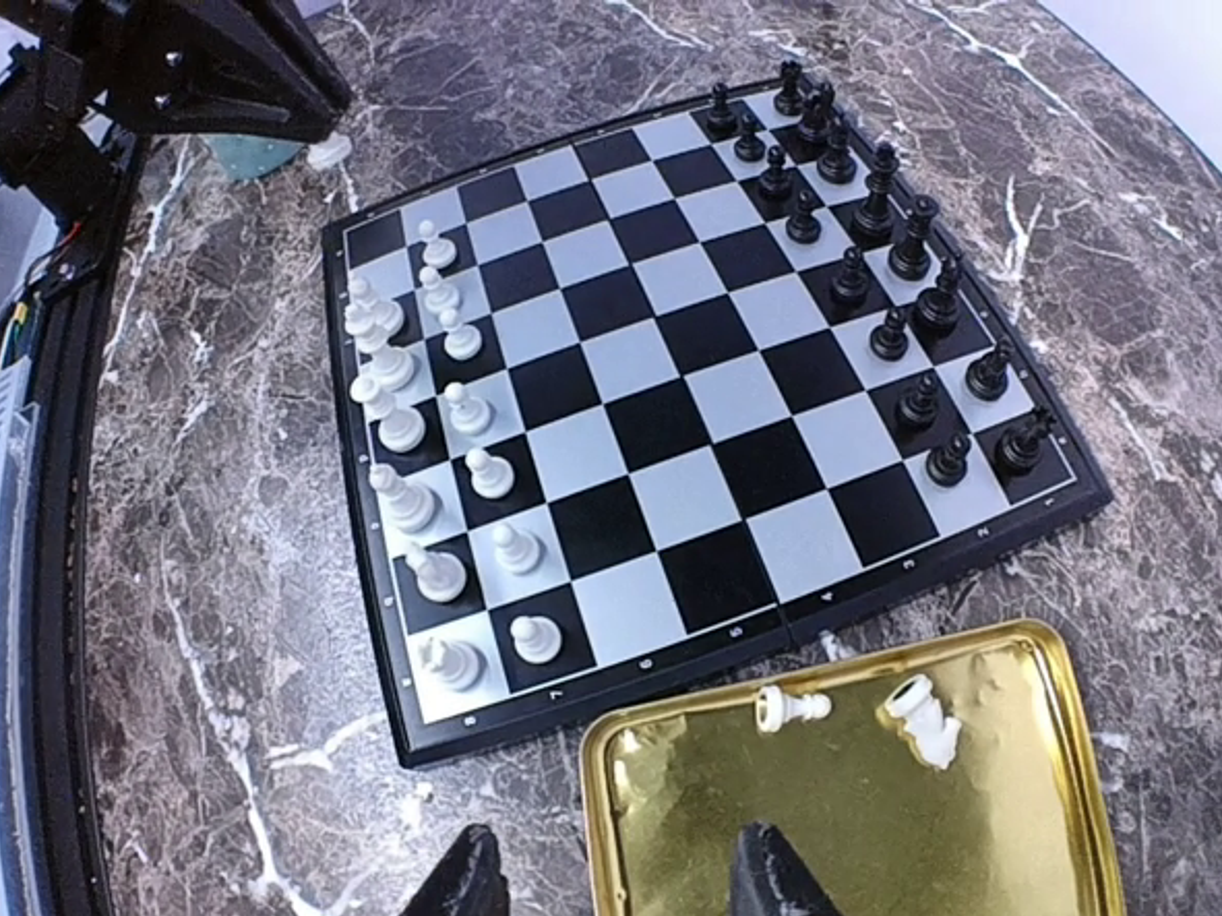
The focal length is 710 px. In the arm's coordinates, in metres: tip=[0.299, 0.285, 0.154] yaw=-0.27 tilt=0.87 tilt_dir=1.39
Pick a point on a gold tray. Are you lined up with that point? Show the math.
Gold tray: pixel (863, 890)
Where the gripper would land if lowered straight down: (668, 822)
Offset right in the image ≈ 0.066 m
Offset up in the image ≈ -0.028 m
Image right, in the arm's axes = (cos(yaw), sin(yaw)) = (cos(-0.27), sin(-0.27)) = (0.964, -0.267)
Image up, in the arm's axes = (-sin(yaw), cos(yaw)) = (0.267, 0.964)
Move = offset right × image right + offset up × image up = 0.066 × (0.964, -0.267) + (-0.028) × (0.267, 0.964) = (0.056, -0.045) m
Target = tip + move = (0.299, 0.285) + (0.056, -0.045) = (0.355, 0.240) m
Length of the move = √(0.056² + (-0.045)²) = 0.072 m
Lined up (within 0.02 m)? 0.072 ≥ 0.02, so no
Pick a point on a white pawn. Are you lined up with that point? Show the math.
White pawn: pixel (790, 710)
Where the gripper would land if lowered straight down: (668, 822)
Offset right in the image ≈ 0.042 m
Offset up in the image ≈ 0.036 m
Image right, in the arm's axes = (cos(yaw), sin(yaw)) = (cos(-0.27), sin(-0.27)) = (0.964, -0.267)
Image up, in the arm's axes = (-sin(yaw), cos(yaw)) = (0.267, 0.964)
Move = offset right × image right + offset up × image up = 0.042 × (0.964, -0.267) + 0.036 × (0.267, 0.964) = (0.050, 0.023) m
Target = tip + move = (0.299, 0.285) + (0.050, 0.023) = (0.349, 0.308) m
Length of the move = √(0.050² + 0.023²) = 0.055 m
Lined up (within 0.02 m)? 0.055 ≥ 0.02, so no
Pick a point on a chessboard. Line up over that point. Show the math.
Chessboard: pixel (687, 497)
Where the gripper would land if lowered straight down: (668, 822)
Offset right in the image ≈ 0.011 m
Offset up in the image ≈ 0.112 m
Image right, in the arm's axes = (cos(yaw), sin(yaw)) = (cos(-0.27), sin(-0.27)) = (0.964, -0.267)
Image up, in the arm's axes = (-sin(yaw), cos(yaw)) = (0.267, 0.964)
Move = offset right × image right + offset up × image up = 0.011 × (0.964, -0.267) + 0.112 × (0.267, 0.964) = (0.041, 0.105) m
Target = tip + move = (0.299, 0.285) + (0.041, 0.105) = (0.340, 0.390) m
Length of the move = √(0.041² + 0.105²) = 0.113 m
Lined up before the move (within 0.02 m)? 0.113 ≥ 0.02, so no
